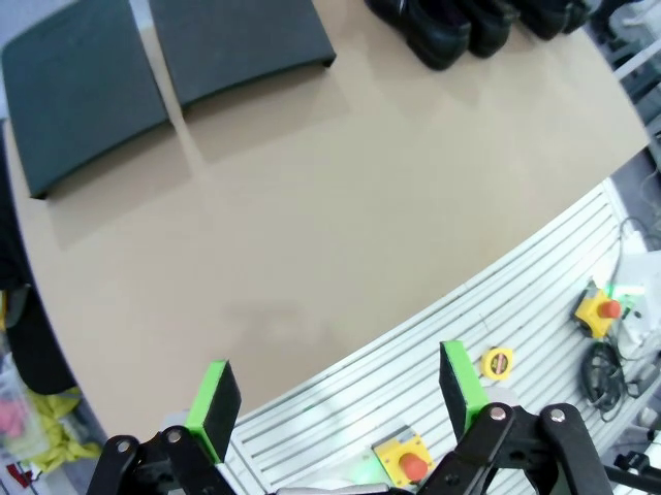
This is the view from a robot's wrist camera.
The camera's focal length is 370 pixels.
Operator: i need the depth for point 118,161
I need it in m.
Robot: 0.450 m
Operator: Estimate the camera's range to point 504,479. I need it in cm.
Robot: 60.8 cm
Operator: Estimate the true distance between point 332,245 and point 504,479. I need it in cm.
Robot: 59.6 cm
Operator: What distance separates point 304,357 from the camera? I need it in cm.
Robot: 45.3 cm
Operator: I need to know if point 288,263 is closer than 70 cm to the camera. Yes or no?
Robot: yes
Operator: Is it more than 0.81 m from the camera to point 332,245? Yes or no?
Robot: no
